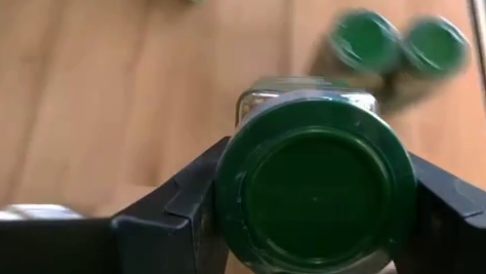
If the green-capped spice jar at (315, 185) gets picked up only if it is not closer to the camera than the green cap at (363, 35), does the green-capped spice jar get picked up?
no
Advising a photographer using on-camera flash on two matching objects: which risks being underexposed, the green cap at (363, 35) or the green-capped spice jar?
the green cap
